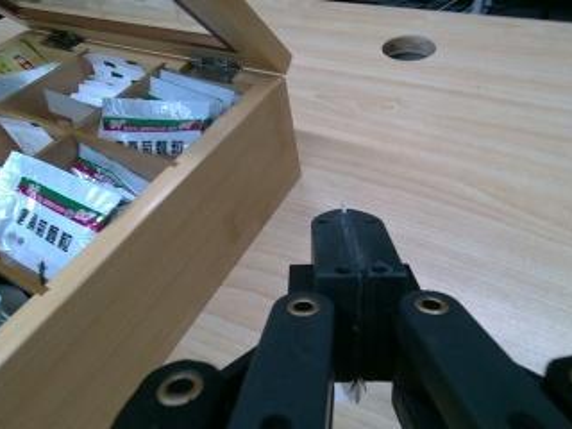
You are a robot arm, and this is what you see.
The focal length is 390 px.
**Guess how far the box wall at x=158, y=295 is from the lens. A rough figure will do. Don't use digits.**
Seventeen centimetres

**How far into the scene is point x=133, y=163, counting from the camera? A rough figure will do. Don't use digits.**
Nineteen centimetres

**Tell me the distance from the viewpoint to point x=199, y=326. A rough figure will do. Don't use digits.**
Twenty centimetres

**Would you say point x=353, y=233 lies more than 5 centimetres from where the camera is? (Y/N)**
Y

